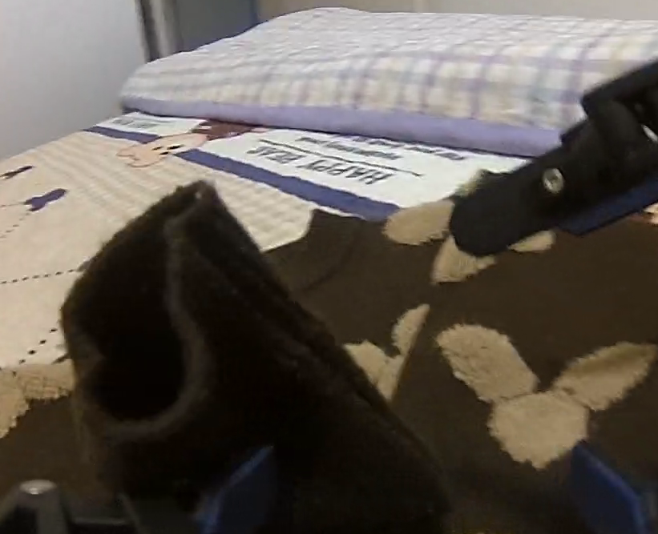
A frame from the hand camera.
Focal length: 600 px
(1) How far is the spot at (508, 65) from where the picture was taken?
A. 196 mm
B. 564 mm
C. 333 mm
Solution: B
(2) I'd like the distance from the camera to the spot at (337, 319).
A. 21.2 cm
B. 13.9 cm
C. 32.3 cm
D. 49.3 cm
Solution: C
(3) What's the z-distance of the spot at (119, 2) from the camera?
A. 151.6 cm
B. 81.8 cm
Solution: A
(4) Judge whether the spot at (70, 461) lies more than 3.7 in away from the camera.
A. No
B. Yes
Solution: B
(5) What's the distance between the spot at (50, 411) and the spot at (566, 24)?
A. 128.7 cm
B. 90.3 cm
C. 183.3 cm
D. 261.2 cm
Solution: B
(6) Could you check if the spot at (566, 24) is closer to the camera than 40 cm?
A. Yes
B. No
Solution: B
